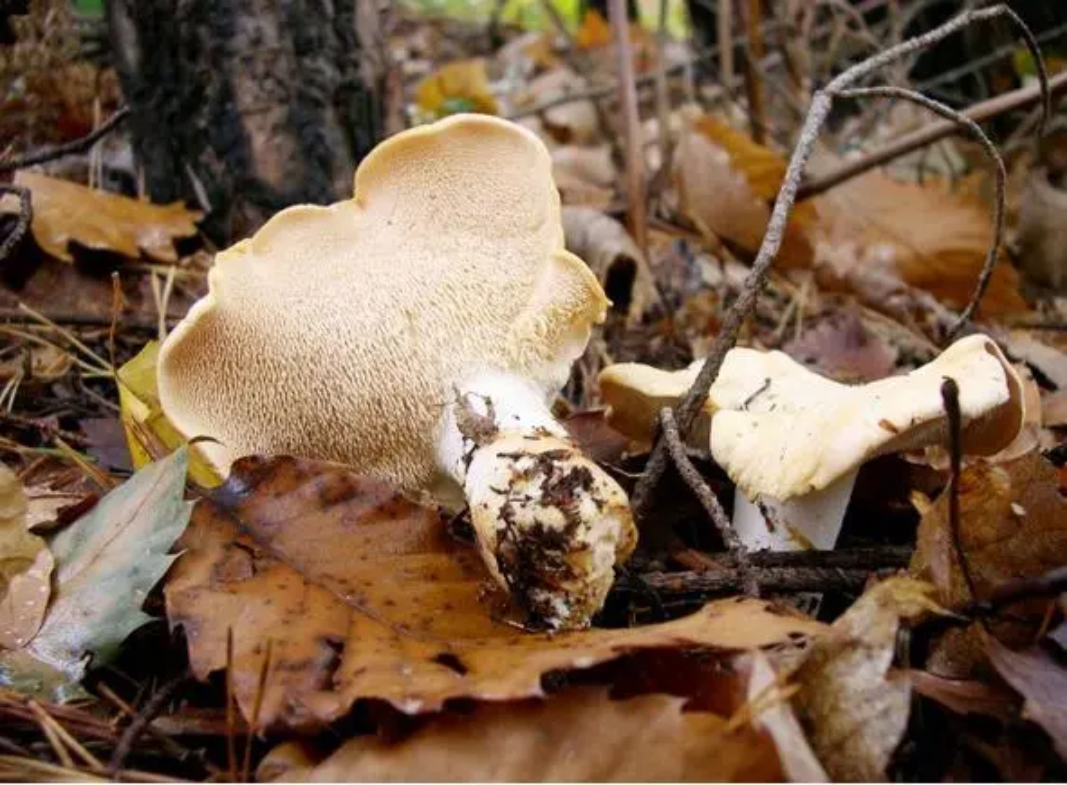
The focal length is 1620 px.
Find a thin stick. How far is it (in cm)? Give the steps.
Location: (780, 226)
Edges: (632, 504), (975, 9)
Apparent span = √((975 − 632)² + (504 − 9)²) = 602 px
Actual span ≈ 13.2 cm
Depth = focal length × actual span / apparent span = 1620 × 13.2 / 602 = 35.5 cm
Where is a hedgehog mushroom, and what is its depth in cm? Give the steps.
Location: (419, 350)
Edges: (282, 213), (621, 556)
Apparent span = √((621 − 282)² + (556 − 213)²) = 482 px
Actual span ≈ 10.6 cm
Depth = focal length × actual span / apparent span = 1620 × 10.6 / 482 = 35.6 cm
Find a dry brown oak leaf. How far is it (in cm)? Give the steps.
Location: (378, 605)
Edges: (172, 572), (816, 632)
Apparent span = √((816 − 172)² + (632 − 572)²) = 647 px
Actual span ≈ 12.5 cm
Depth = focal length × actual span / apparent span = 1620 × 12.5 / 647 = 31.3 cm
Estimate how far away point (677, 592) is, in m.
0.34
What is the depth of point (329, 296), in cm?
35.1
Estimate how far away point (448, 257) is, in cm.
36.5
